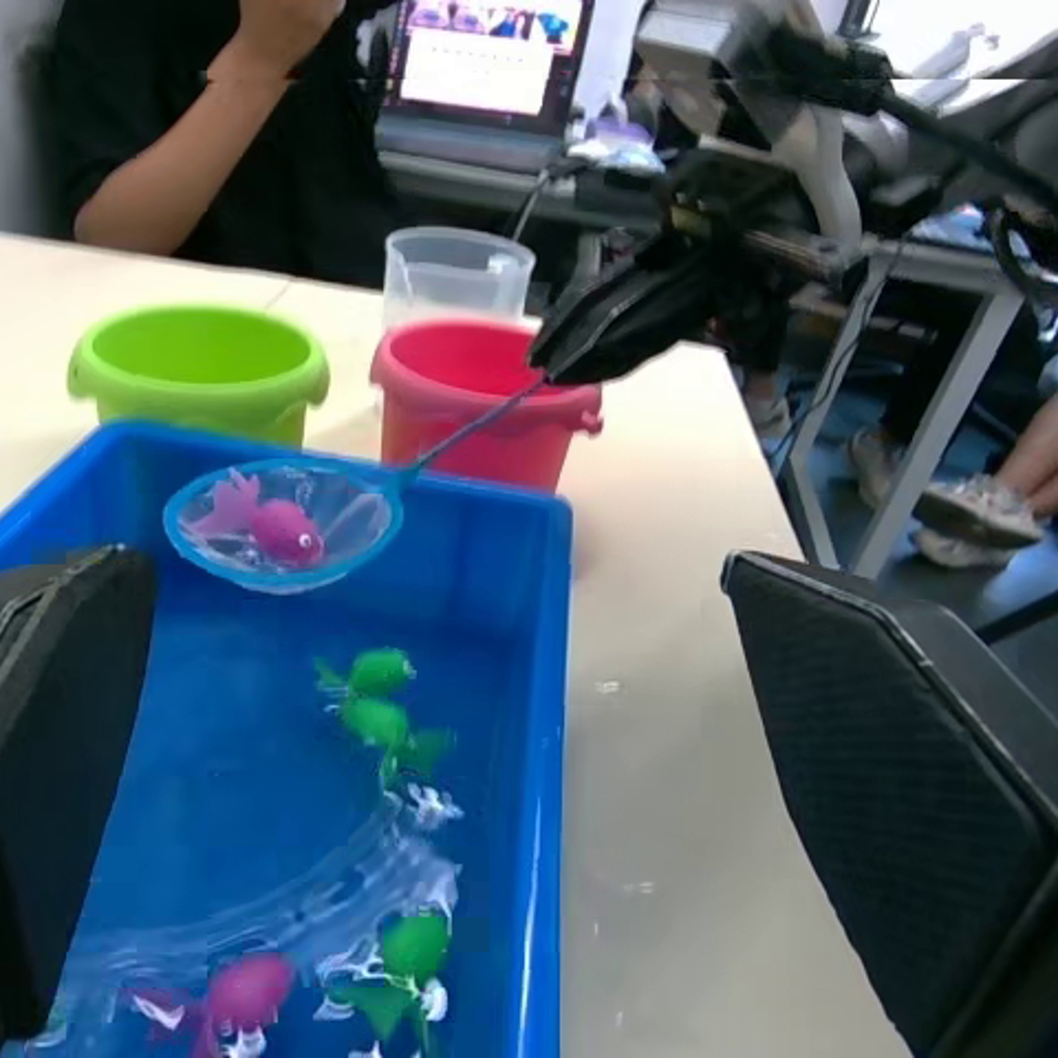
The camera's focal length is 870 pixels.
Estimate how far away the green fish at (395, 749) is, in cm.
30.1
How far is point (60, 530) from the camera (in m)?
0.305
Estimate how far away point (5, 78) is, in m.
0.838
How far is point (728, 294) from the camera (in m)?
0.299
